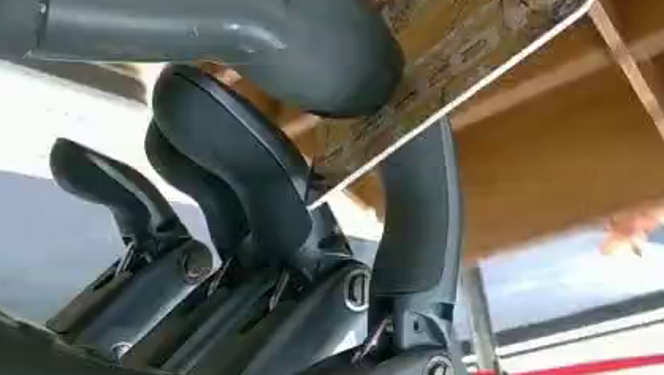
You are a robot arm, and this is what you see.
Where along the depth axis is the surface at <485, 182>, counting from the camera in cm? Round it.
Around 26 centimeters.
Where along the depth axis is the surface at <487, 140>, counting from the camera in cm? Round it.
Around 26 centimeters.
Where along the depth axis is the surface at <650, 321>, counting from the camera in cm? Round it.
Around 682 centimeters.
